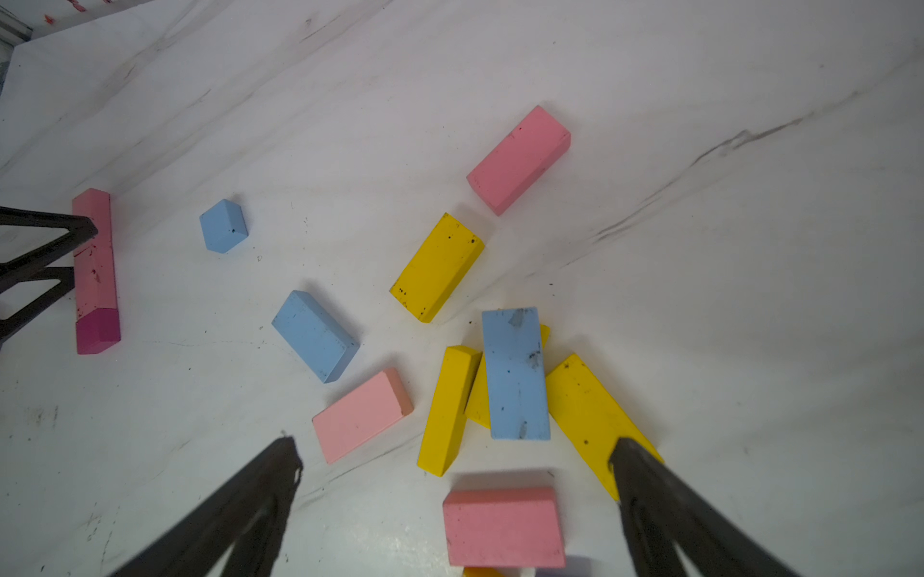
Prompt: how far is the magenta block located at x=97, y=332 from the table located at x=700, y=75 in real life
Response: approx. 19.2 inches

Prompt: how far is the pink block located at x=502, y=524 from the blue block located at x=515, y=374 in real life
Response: approx. 3.0 inches

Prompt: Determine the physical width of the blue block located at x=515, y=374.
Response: approx. 1.1 inches

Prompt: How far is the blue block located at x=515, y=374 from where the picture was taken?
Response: approx. 6.4 inches

